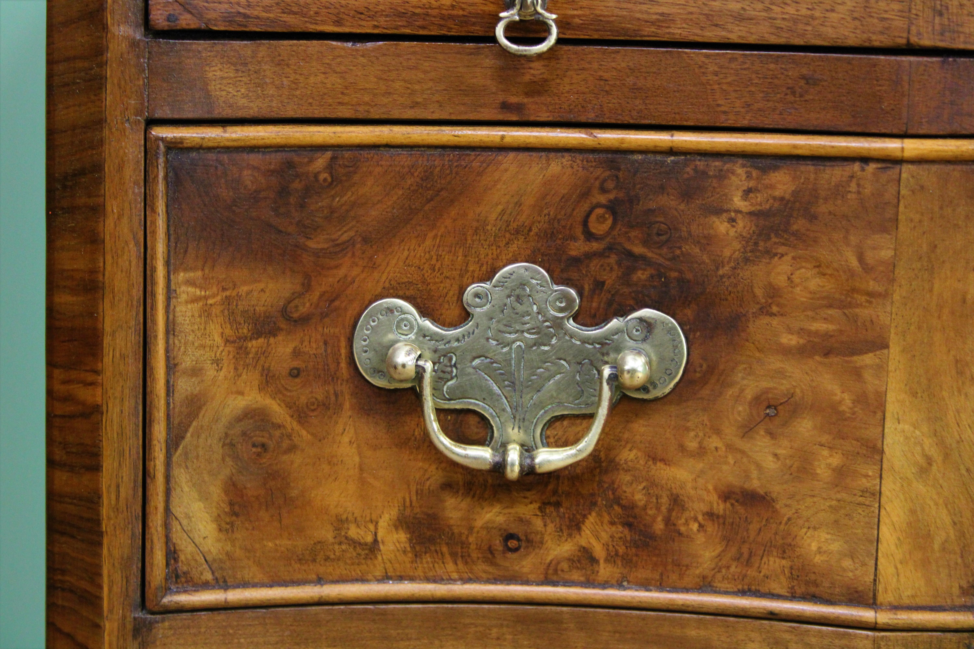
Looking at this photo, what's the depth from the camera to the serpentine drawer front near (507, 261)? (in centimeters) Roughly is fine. Looks like 38 centimeters.
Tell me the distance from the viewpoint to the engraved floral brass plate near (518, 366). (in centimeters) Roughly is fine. 38 centimeters or so.
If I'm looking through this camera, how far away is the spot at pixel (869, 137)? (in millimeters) The camera is 365 millimeters from the spot at pixel (869, 137).
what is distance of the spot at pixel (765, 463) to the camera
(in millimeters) Roughly 378 millimeters.
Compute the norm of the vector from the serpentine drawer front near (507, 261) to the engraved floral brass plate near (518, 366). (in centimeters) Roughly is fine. It comes to 3 centimeters.
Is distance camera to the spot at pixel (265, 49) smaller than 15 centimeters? No.
